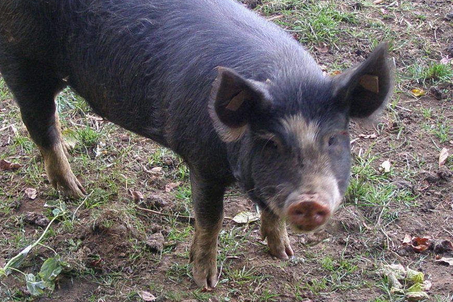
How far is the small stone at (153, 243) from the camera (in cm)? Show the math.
Opposite edges: (157, 232), (157, 252)
Actual size ~ 12.7 cm
Size in the image = 252 - 232 = 20 px
Focal length ~ 680 px
Depth = focal length * actual size / size in the image = 680 * 12.7 / 20 = 431.8 cm
